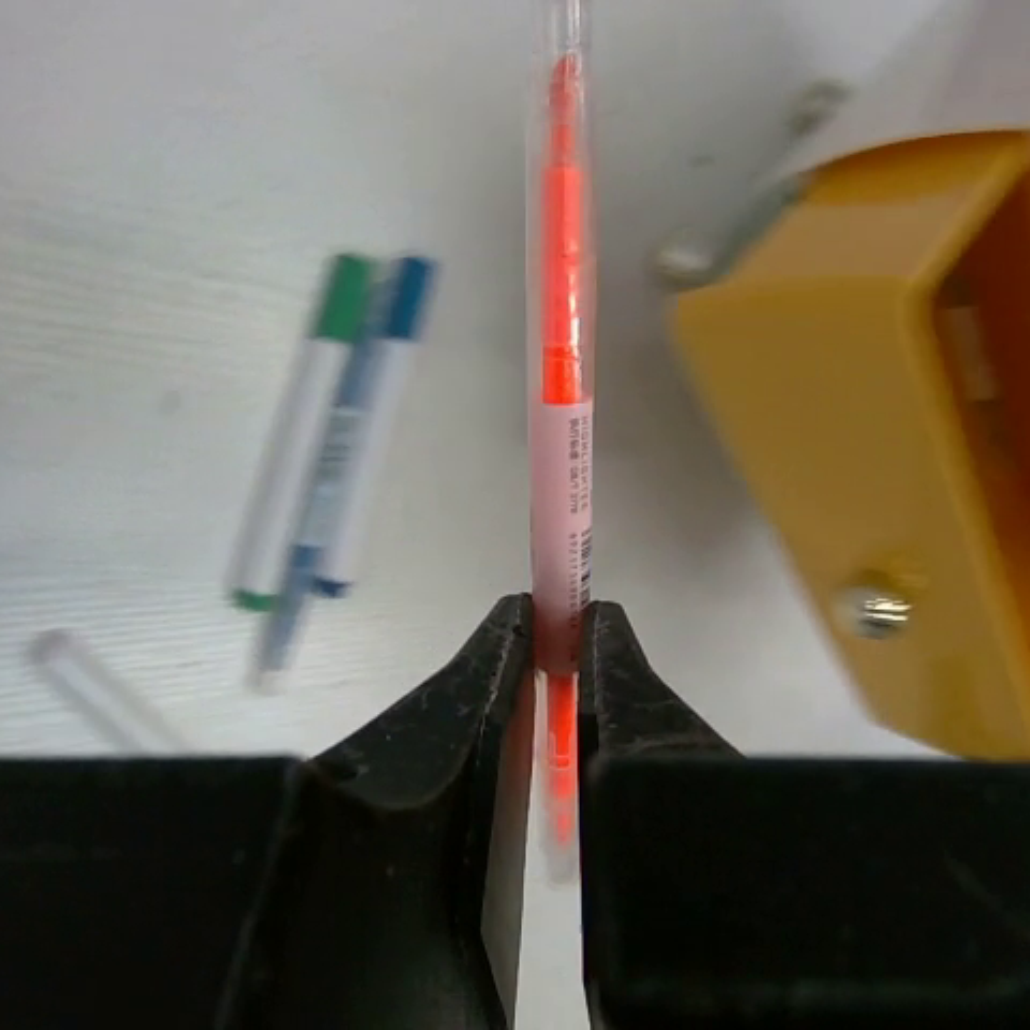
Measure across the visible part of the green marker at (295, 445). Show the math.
True size ≈ 12.4 cm
Edge pixels: (244, 608), (355, 259)
Size in pixels = sqrt((355 - 244)^2 + (608 - 259)^2) = 366 px
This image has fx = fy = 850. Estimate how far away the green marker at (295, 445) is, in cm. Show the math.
Depth = focal length * true size / size in pixels = 850 * 12.4 / 366 = 28.8 cm
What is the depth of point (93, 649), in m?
0.26
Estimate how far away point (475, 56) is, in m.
0.31
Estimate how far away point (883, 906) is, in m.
0.03
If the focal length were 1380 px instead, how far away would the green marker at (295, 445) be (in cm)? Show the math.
Depth = focal length * true size / size in pixels = 1380 * 12.4 / 366 = 46.8 cm
